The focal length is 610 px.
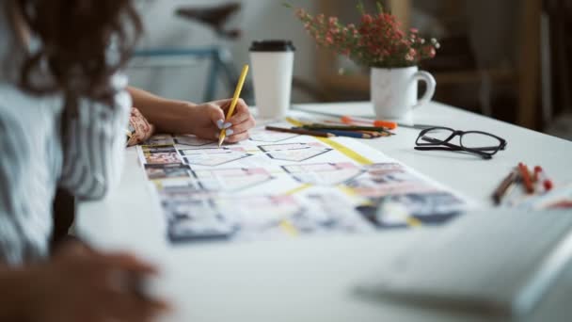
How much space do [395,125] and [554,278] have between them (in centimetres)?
71

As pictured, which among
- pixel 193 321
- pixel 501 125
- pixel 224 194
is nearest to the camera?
pixel 193 321

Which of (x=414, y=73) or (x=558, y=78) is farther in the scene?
(x=558, y=78)

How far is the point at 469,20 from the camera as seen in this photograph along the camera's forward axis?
3559mm

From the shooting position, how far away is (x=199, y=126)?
1.13 m

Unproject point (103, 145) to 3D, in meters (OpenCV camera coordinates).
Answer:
(-0.22, -0.02, 0.74)

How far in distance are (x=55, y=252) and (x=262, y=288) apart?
0.99ft

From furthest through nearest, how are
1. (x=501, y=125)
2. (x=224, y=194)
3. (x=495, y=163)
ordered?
(x=501, y=125) > (x=495, y=163) > (x=224, y=194)

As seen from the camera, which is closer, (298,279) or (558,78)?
(298,279)

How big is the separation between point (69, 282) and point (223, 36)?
305 centimetres

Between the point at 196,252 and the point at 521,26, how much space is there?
124 inches

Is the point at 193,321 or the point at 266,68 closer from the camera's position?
the point at 193,321

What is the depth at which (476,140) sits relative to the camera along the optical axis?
1104 millimetres

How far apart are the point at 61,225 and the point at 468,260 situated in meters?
0.85

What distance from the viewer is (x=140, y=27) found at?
25.9 inches

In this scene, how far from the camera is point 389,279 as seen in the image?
52 centimetres

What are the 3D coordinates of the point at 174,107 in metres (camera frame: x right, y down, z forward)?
(-0.21, -0.10, 1.17)

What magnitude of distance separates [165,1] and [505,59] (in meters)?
2.02

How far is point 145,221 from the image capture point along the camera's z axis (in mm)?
673

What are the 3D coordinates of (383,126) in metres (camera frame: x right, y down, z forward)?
(0.20, -0.07, 1.24)

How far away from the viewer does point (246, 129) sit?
3.67 feet

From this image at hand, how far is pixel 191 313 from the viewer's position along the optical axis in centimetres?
48

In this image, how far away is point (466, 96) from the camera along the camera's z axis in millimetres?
3660
